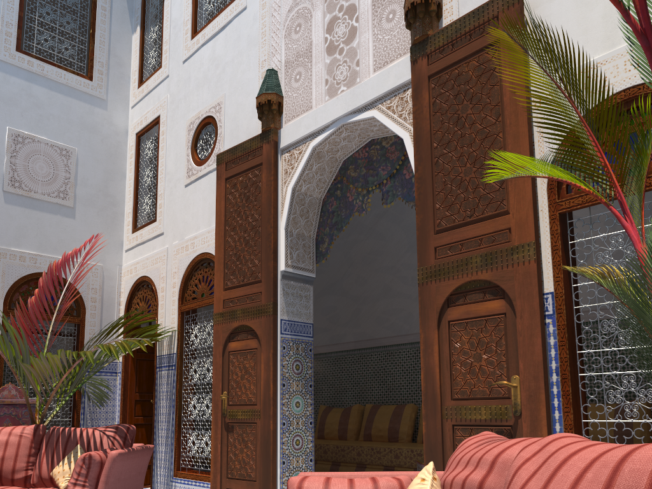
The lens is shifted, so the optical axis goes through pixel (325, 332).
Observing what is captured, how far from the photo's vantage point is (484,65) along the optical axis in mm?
2457

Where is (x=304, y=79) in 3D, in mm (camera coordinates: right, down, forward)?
(-132, -1571, 3459)

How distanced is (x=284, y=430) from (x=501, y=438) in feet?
6.78

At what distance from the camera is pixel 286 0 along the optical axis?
3669 millimetres

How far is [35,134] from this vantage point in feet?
15.5

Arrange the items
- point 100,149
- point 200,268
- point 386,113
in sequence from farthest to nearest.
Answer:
point 100,149 > point 200,268 > point 386,113

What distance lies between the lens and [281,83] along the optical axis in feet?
11.9

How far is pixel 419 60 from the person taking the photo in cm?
272

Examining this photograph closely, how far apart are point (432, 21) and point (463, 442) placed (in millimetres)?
2153

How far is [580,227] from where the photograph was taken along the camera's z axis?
4456 millimetres

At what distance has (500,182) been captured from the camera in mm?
2345

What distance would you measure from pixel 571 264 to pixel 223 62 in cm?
318

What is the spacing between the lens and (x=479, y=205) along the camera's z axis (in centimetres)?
241

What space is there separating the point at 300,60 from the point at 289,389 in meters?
2.06

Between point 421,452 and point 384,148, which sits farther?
point 421,452

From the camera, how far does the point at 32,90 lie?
15.6 ft

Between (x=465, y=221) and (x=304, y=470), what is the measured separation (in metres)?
1.81

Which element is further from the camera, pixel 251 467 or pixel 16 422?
pixel 16 422

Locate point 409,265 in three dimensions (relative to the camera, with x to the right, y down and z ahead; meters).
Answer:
(0.85, -0.68, 5.67)

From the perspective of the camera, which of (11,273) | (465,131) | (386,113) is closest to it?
(465,131)

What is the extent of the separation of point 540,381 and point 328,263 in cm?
458

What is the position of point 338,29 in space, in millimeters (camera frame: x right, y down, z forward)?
(73, -1778, 3273)

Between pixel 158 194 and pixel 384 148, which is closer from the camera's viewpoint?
pixel 384 148
